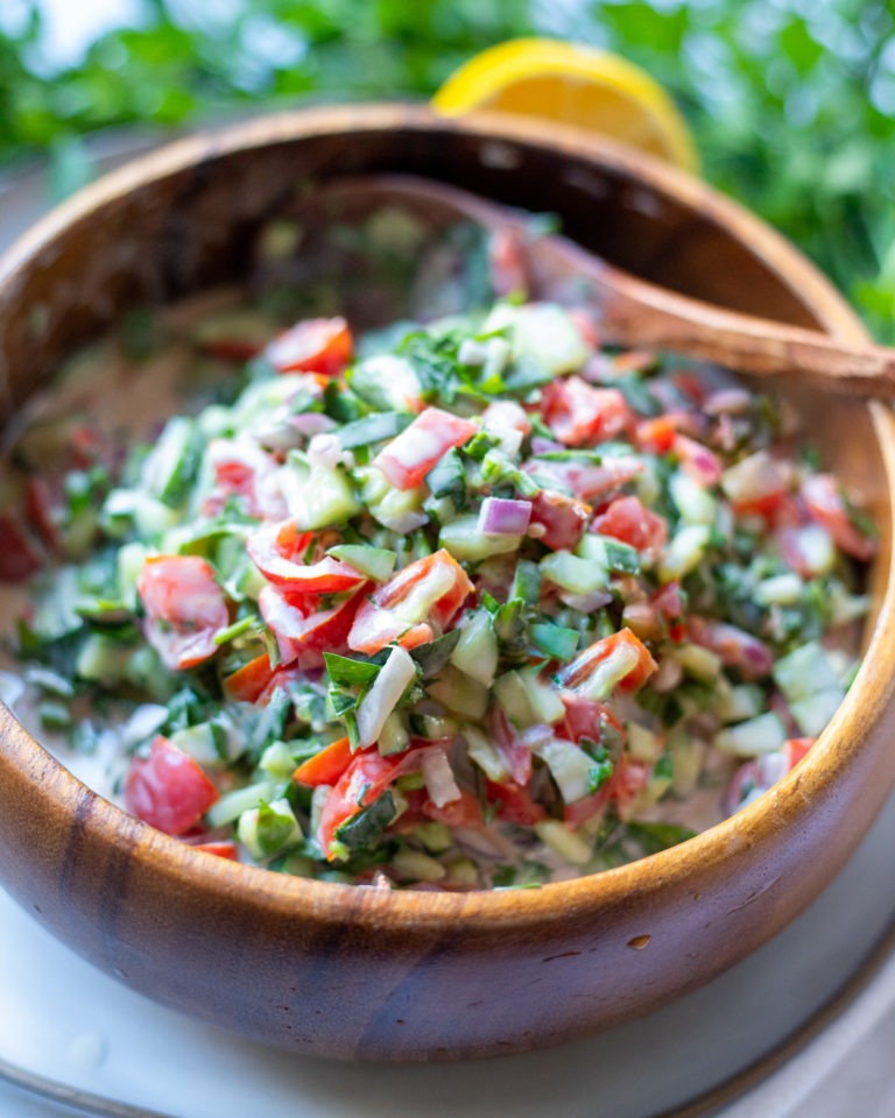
Can you tell me whether the diced tomato @ 411,602 or the lemon wedge is closer to the camera? Answer: The diced tomato
What is the direct line distance between the lemon wedge @ 572,94 and the diced tomato @ 411,602, in centimeters? Answer: Roughly 17.0 cm
Camera-to-diced cucumber @ 541,334 range, in centimeters? Answer: Roughly 34.2 cm
Length of the straight line joining the diced cucumber @ 541,334 and the spot at pixel 89,546, in centimeters? Answer: Roughly 9.8 cm
Quick sanity check: the spot at pixel 89,546 more than 50 cm out from the camera? Answer: No
Depth of the spot at pixel 751,693 from the viewer, in centimeters? Answer: Roughly 32.1 cm
Distance of the spot at pixel 146,702 from the lens, in centimeters? Answer: Roughly 32.0 cm
